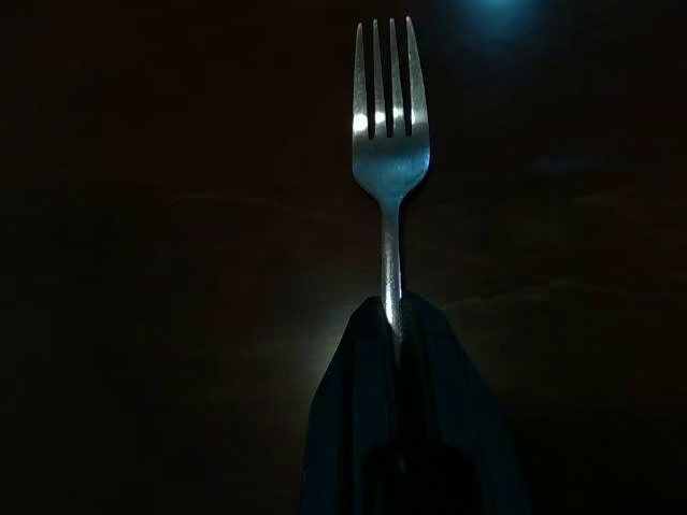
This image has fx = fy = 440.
[request] how far away is point (198, 371) from the camera in this shot
In centimetres, please. A rough figure will do. Don't use digits.
[reply] Twelve centimetres
[request] how far away is point (515, 300) from the camera in this shot
In centimetres, please. A rough figure will do. Don't use digits.
[reply] Eleven centimetres
[request] how far away is point (472, 378) from the camera in this shot
In centimetres, please. A rough figure will do. Don't use digits.
[reply] Eight centimetres
[request] how far away is point (426, 388) from the camera in this shot
In centimetres, please. A rough figure will do. Don't use digits.
[reply] Seven centimetres
[request] how far away is point (222, 346) from the camera in this shot
In centimetres, please. A rough figure will do. Don't use digits.
[reply] Twelve centimetres
[request] how far away is point (358, 452) from the camera in this shot
In centimetres, please. A rough figure will do. Don't use digits.
[reply] Seven centimetres
[request] How far is point (358, 452) from point (515, 300) (centimetres)? A rough figure will do. Don't use digits.
[reply] Six centimetres
